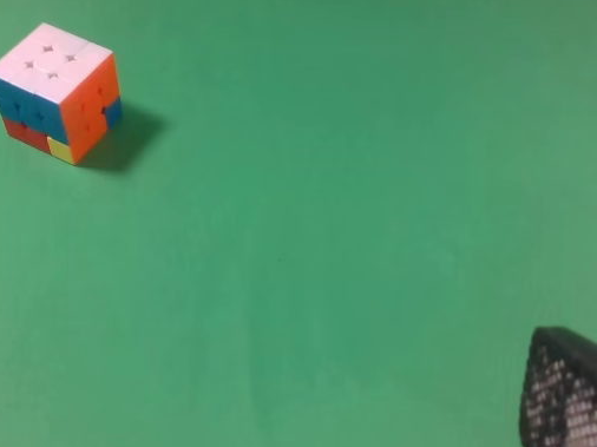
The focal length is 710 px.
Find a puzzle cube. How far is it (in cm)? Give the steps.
Location: (56, 86)
Endpoints: (31, 144), (80, 38)
Size in pixels = √((80 - 31)² + (144 - 38)²) = 117 px
Physical size ≈ 7.6 cm
Distance = focal length × physical size / size in pixels = 710 × 7.6 / 117 = 46.1 cm
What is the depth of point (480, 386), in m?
0.37
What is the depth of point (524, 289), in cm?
40.4
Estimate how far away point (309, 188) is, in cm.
45.3
